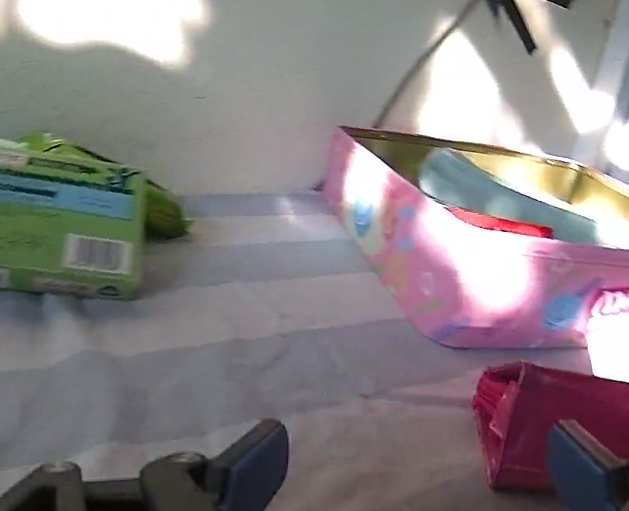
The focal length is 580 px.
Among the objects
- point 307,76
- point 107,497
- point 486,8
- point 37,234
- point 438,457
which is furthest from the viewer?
point 486,8

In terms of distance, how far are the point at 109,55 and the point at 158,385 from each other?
0.938 ft

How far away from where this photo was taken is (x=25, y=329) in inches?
10.39

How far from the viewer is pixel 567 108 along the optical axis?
2.354ft

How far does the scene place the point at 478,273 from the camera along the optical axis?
11.60 inches

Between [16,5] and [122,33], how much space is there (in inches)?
3.58

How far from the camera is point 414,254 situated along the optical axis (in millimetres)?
339

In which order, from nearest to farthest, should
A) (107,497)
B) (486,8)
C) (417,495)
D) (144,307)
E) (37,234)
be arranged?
(107,497)
(417,495)
(37,234)
(144,307)
(486,8)

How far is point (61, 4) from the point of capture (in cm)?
37.5

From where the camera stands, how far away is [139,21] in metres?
0.41

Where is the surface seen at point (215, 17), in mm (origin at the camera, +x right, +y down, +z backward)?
(-87, -195, -445)

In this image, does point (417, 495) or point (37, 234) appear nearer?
point (417, 495)

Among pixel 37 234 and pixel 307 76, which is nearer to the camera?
pixel 37 234

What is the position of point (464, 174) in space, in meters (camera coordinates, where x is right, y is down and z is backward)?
(0.129, -0.071, -0.489)

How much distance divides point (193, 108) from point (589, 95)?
55.5 cm

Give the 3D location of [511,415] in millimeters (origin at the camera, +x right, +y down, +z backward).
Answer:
(71, 59, -198)

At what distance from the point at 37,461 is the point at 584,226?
45.6cm

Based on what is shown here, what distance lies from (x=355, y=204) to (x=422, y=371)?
19.6 centimetres

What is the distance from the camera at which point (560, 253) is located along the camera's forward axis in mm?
299

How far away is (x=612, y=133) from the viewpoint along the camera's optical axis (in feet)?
2.38

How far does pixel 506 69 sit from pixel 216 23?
1.168ft

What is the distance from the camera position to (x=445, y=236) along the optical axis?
0.30 meters

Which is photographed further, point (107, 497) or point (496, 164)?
point (496, 164)
